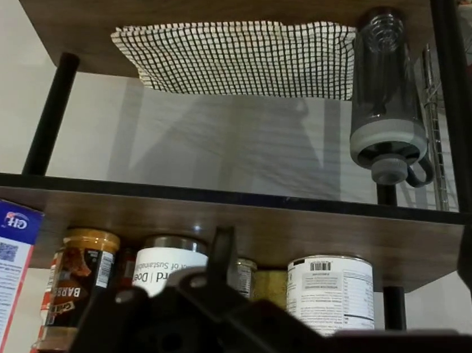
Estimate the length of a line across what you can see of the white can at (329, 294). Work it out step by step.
Physical size ≈ 9.7 cm
Endpoints: (287, 296), (373, 293)
Apparent size = √((373 - 287)² + (296 - 293)²) = 86 px
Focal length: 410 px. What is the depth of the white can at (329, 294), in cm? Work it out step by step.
Depth = focal length · physical size / apparent size = 410 · 9.7 / 86 = 46.2 cm
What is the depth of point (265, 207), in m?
0.35
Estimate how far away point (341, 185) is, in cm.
82.9
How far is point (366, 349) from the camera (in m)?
0.09
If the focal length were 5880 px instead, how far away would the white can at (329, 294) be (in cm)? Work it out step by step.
Depth = focal length · physical size / apparent size = 5880 · 9.7 / 86 = 663.2 cm
